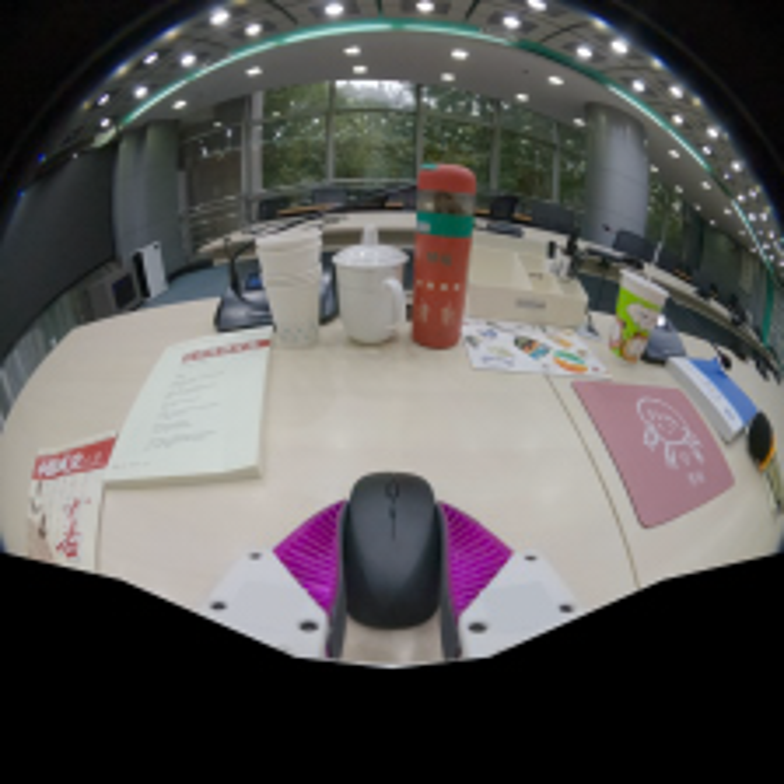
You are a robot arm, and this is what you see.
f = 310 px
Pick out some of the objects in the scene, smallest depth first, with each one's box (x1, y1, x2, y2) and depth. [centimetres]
1. white paper document: [105, 329, 273, 486]; 26.0 cm
2. red bottle: [413, 164, 476, 350]; 26.9 cm
3. green cup: [609, 270, 668, 364]; 30.7 cm
4. white lidded mug: [332, 224, 406, 343]; 31.3 cm
5. white paper cup: [266, 280, 322, 350]; 34.1 cm
6. colorful sticker sheet: [462, 318, 609, 378]; 39.1 cm
7. beige storage box: [466, 245, 588, 329]; 46.7 cm

